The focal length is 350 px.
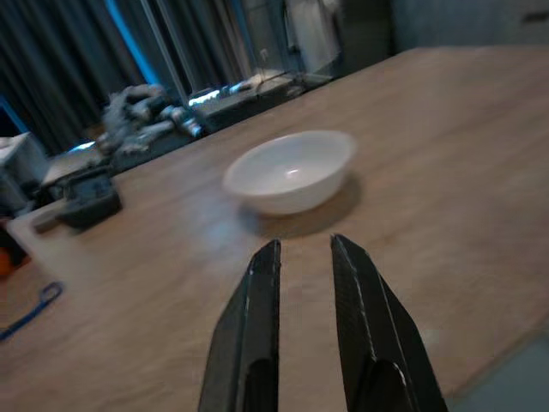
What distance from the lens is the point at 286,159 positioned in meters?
0.427

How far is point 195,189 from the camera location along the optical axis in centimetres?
49.1

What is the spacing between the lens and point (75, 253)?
0.439 m

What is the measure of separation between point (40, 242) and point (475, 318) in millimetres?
536

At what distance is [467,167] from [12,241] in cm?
58.2

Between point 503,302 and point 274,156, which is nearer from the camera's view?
point 503,302

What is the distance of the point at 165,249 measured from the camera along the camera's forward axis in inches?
15.03

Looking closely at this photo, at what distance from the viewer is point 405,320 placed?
0.242 feet

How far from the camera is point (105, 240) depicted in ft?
1.459

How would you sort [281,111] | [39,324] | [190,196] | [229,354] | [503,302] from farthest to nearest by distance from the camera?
[281,111] → [190,196] → [39,324] → [503,302] → [229,354]

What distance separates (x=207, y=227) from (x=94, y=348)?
0.156 metres

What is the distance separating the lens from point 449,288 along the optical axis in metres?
0.234

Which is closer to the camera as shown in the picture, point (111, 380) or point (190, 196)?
point (111, 380)

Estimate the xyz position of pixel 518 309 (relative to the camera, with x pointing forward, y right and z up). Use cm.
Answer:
(20.7, 14.0, -6.1)

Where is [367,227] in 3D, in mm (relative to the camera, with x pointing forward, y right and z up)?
(309, 77, -20)

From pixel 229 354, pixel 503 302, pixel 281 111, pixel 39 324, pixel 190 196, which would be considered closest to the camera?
pixel 229 354

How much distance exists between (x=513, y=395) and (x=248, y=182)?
31.1cm

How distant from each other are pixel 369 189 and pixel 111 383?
0.905 ft

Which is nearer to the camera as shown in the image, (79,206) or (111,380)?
(111,380)

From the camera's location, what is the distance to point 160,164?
25.16 inches

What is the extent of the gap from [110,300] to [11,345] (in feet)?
0.307

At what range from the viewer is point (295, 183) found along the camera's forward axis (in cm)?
41.3

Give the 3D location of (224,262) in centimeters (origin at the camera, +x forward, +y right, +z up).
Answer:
(32.6, -5.1, -5.3)
